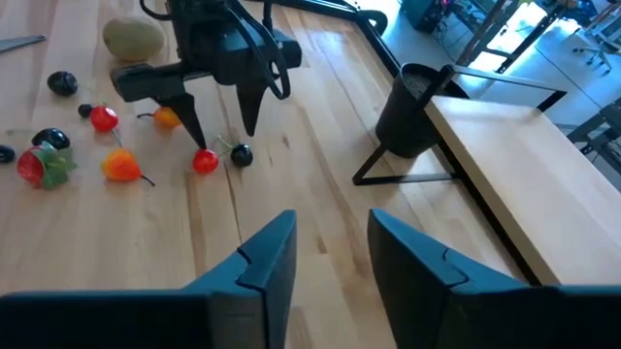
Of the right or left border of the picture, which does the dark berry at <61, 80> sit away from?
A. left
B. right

B. right

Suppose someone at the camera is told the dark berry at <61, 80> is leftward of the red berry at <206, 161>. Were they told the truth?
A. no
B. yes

B. yes

